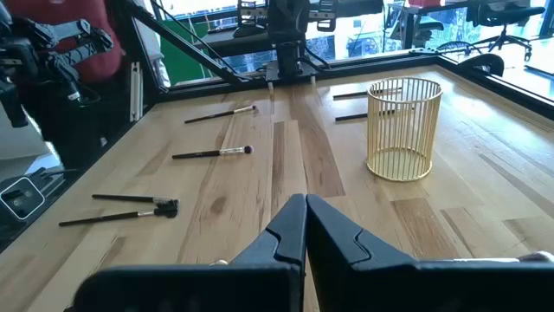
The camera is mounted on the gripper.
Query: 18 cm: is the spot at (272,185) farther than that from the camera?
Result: Yes.
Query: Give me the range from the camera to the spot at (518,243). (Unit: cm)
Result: About 23.9 cm from the camera.
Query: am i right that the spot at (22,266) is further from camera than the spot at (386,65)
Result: No.
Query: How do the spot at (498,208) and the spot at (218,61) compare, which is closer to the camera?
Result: That's the spot at (498,208).
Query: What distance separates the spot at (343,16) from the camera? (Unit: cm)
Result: Its depth is about 109.4 cm.
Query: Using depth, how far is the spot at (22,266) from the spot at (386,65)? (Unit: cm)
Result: It comes to 76.6 cm.
